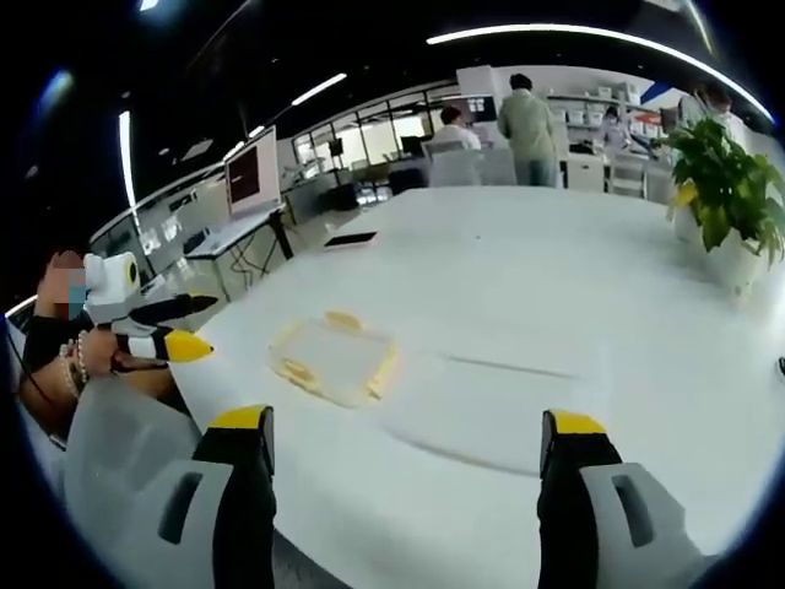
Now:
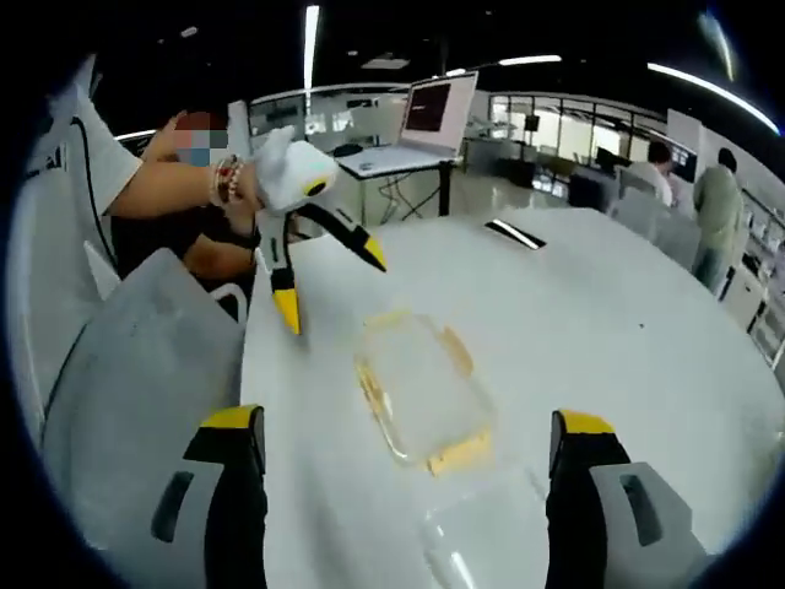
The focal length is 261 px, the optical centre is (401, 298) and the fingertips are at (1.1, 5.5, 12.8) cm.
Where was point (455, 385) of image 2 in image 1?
[356, 342]
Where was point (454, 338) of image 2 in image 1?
[336, 313]
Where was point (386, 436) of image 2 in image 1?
[331, 401]
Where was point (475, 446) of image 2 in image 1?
[391, 361]
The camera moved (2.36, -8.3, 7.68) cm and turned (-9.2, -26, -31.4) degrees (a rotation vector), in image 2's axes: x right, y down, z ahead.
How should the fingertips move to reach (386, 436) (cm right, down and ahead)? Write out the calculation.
In image 1: (331, 401)
Lens distortion: too large to triangulate
Depth ≈ 21.3 cm
Right of the camera ≈ -1.3 cm
Down from the camera ≈ 12.5 cm
Offset = (right, down, depth) − fingertips = (-1.3, 12.5, 21.3) − (1.1, 5.5, 12.8) = (-2.4, 7.0, 8.5) cm
Between the fingers? no
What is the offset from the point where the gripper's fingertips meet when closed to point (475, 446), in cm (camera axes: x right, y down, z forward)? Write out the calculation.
In image 1: (391, 361)
Lens distortion: too large to triangulate
Depth ≈ 20.2 cm
Right of the camera ≈ 6.7 cm
Down from the camera ≈ 13.4 cm
Offset = (right, down, depth) − fingertips = (6.7, 13.4, 20.2) − (1.1, 5.5, 12.8) = (5.6, 7.9, 7.4) cm
Between the fingers? no
